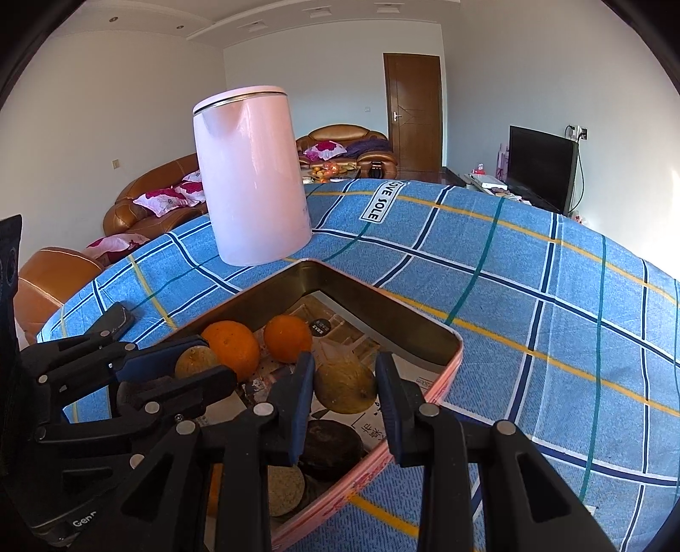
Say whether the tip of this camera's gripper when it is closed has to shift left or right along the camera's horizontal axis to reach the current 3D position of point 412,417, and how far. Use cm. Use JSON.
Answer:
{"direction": "right", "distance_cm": 2.1}

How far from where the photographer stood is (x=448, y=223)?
0.29m

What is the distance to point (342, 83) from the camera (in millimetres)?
2971

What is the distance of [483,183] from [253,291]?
2.03m

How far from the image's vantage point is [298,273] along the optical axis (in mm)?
222

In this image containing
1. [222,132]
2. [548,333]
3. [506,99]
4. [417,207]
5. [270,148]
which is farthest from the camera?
[506,99]

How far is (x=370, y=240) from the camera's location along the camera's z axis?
12.62 inches

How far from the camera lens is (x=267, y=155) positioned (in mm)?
251

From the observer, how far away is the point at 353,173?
2.41 metres

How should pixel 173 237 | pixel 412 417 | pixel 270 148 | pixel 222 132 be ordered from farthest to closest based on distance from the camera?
1. pixel 173 237
2. pixel 270 148
3. pixel 222 132
4. pixel 412 417

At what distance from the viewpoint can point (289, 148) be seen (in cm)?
27.1

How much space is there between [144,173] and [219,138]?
9.810ft

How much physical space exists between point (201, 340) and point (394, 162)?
3274mm

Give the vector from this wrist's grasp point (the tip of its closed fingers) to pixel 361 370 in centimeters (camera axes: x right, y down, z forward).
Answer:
(0.7, -0.2, -1.8)

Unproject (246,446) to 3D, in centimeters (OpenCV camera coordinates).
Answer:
(-2.7, 4.4, 6.1)

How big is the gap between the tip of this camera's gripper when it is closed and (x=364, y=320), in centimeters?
8.4

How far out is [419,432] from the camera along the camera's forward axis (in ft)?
0.23

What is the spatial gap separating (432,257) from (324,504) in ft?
0.84

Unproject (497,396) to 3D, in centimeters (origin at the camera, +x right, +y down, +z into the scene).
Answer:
(10.6, 7.1, 14.6)

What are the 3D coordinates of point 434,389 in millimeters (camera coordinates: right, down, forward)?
(43, 46, 113)

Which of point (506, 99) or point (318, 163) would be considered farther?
point (318, 163)

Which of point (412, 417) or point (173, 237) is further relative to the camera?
point (173, 237)

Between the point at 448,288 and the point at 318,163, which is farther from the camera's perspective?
the point at 318,163

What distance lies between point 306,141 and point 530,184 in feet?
9.80

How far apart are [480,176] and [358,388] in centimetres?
230.3

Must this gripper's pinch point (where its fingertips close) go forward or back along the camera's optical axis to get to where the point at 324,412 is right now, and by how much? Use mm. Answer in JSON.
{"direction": "forward", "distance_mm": 24}

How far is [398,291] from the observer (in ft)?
0.80
